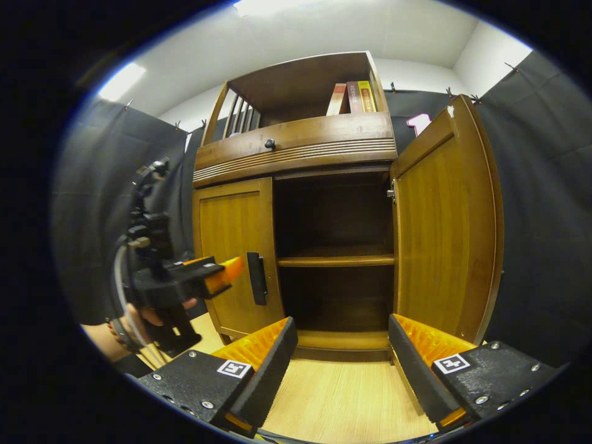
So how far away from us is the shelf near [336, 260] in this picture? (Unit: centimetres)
42.8 centimetres

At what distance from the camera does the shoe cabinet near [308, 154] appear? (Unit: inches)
17.3 inches

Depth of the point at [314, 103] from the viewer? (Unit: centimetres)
83.0 centimetres

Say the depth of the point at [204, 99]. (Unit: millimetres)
1299 millimetres

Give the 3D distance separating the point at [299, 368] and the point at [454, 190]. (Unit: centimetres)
67.0 centimetres

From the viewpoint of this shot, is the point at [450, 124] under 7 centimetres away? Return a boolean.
false

